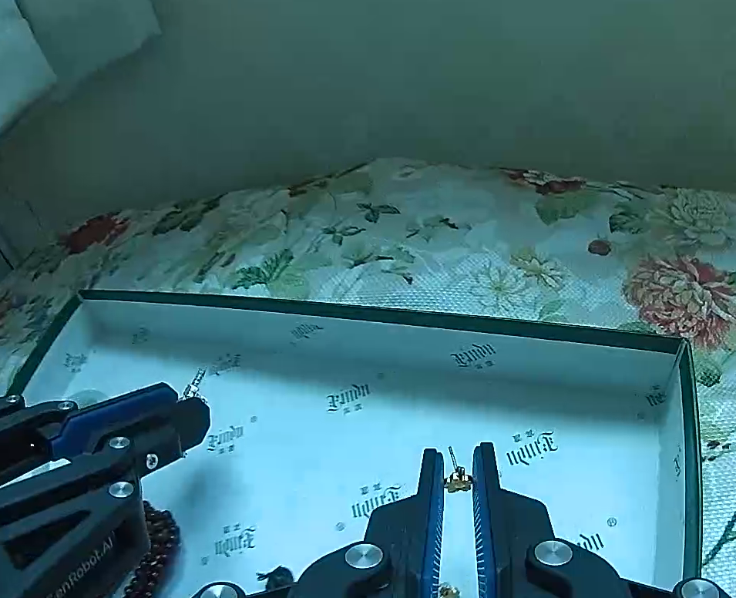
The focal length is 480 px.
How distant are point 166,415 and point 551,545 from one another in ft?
0.44

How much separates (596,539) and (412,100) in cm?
34.5

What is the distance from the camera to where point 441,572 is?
13.5cm

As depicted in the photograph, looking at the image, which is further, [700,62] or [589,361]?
[700,62]

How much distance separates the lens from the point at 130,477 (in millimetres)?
119

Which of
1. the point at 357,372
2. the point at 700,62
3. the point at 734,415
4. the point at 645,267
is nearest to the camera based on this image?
the point at 734,415

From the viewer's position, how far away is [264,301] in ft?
0.67

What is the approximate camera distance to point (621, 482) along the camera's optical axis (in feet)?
0.45

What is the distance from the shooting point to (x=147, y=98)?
1.379ft

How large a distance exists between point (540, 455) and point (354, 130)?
0.33 meters

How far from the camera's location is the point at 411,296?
0.767 feet

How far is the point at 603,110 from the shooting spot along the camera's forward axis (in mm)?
321

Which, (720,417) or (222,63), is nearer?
(720,417)

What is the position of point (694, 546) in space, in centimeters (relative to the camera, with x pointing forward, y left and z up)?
(8.9, -8.3, -6.5)

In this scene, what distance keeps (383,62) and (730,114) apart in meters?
0.28

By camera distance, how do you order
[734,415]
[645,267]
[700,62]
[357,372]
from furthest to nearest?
[700,62] > [645,267] > [357,372] > [734,415]

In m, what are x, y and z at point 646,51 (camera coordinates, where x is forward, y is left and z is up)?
(0.275, -0.195, 0.195)

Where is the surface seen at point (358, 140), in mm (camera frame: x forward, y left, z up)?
(405, 12, 140)

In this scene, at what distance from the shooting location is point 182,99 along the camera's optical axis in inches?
16.26

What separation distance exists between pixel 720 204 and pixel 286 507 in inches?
12.59

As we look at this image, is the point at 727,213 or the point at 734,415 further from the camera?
the point at 727,213

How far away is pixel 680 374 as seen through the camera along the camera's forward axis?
129 mm

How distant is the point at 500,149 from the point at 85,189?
50.4 cm
